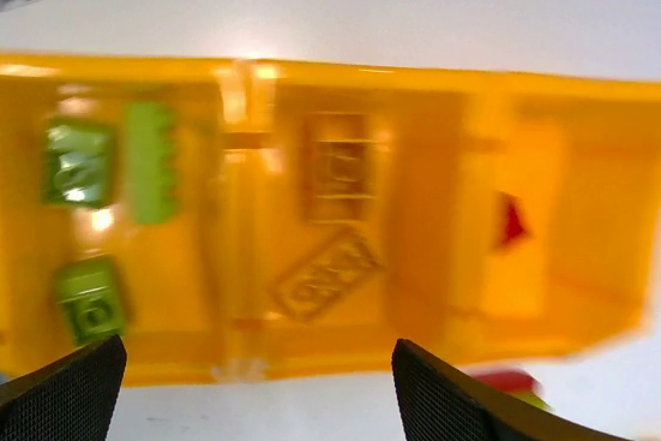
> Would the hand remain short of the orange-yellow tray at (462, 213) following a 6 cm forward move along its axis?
Yes
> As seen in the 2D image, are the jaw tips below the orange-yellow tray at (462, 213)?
Yes
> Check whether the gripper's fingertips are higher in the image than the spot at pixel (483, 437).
Yes
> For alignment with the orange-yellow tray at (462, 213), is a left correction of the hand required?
No
